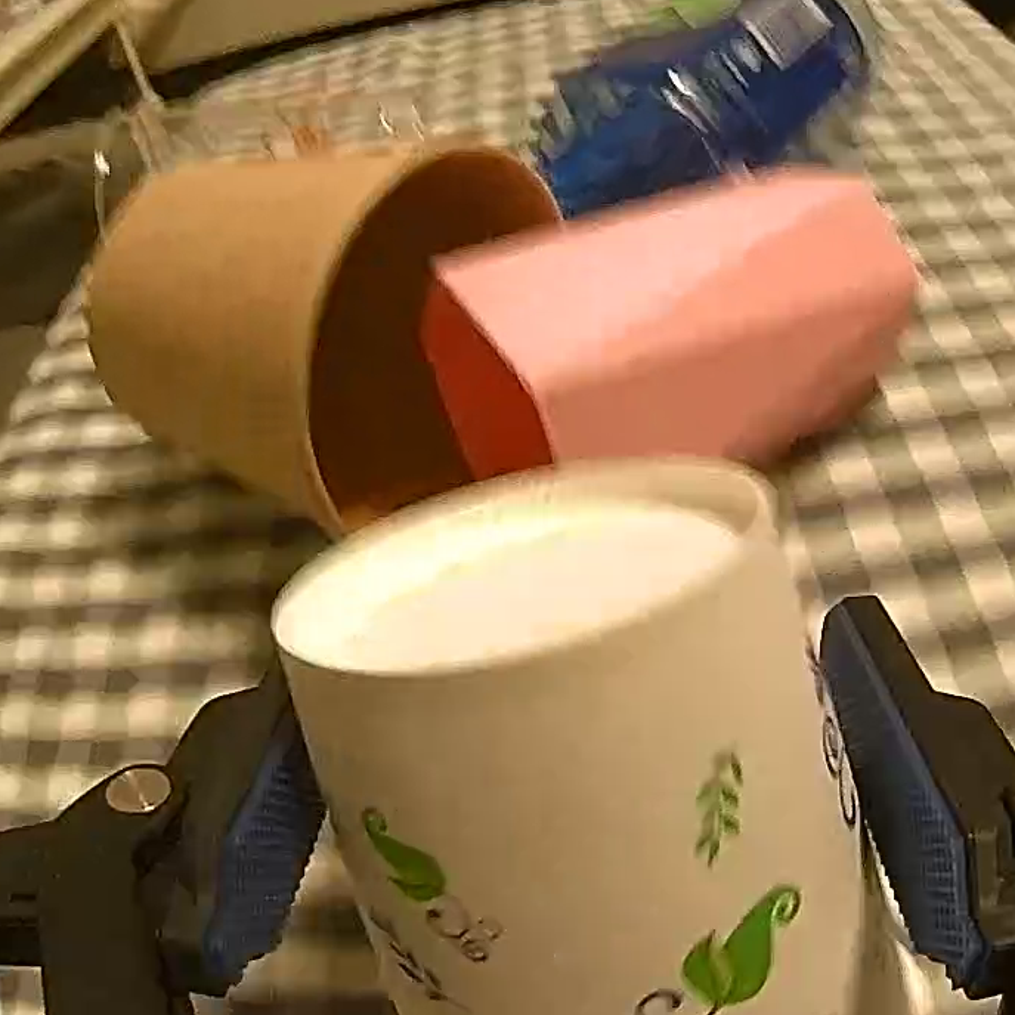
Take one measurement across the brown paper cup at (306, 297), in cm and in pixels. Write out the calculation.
Actual size ≈ 6.6 cm
Endpoints: (246, 481), (354, 153)
Size in pixels = sqrt((354 - 246)^2 + (481 - 153)^2) = 345 px
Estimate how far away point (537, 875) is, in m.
0.068
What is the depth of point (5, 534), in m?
0.215
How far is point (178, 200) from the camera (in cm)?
18.1
